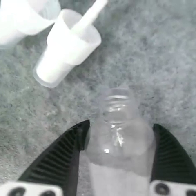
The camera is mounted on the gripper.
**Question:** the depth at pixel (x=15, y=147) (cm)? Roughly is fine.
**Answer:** About 17 cm.

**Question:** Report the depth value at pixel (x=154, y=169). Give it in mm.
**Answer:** About 88 mm.

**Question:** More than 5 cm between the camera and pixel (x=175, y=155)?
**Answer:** Yes.

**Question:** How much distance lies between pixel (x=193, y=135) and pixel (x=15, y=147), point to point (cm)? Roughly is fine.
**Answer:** About 15 cm.

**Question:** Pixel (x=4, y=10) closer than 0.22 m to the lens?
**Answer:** Yes.

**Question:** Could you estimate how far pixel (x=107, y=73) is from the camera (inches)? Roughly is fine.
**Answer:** About 5 in.

